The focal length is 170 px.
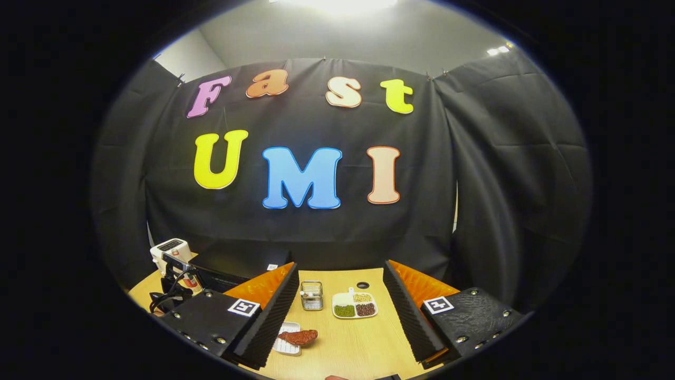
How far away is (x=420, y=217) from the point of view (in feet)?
2.541

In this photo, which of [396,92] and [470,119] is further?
[396,92]

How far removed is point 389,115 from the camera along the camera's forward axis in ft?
2.467

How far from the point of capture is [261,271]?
426 mm

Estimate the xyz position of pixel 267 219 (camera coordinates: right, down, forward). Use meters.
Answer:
(-0.324, 0.132, 0.711)

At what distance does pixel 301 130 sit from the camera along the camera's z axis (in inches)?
27.75

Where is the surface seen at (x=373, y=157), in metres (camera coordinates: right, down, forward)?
(0.161, -0.191, 0.755)

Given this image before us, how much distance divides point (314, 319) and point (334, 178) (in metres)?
0.642

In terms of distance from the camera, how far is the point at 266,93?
65.1 cm

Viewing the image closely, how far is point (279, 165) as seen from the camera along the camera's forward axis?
705 millimetres

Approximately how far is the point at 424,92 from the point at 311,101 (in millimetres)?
683

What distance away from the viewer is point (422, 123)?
0.762 meters

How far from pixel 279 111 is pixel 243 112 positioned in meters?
0.187

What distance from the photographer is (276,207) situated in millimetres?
716

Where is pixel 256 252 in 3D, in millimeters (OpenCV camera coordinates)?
(-305, 247, 538)

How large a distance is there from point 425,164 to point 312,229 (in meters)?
0.664

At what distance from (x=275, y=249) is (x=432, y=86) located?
133.0cm

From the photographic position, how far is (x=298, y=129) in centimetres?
70.2

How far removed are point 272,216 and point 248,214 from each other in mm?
117
